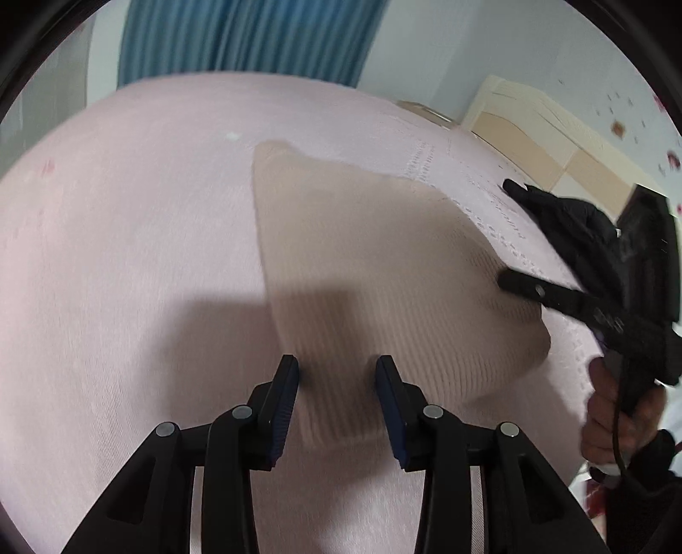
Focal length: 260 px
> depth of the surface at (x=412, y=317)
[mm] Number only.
155
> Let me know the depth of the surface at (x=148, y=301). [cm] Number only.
14.7
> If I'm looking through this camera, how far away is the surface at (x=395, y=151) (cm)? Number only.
48.2
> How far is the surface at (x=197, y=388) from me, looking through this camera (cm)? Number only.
12.7
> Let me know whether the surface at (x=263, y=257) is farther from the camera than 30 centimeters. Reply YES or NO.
NO.
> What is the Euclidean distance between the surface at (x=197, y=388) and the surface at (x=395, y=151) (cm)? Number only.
54.1
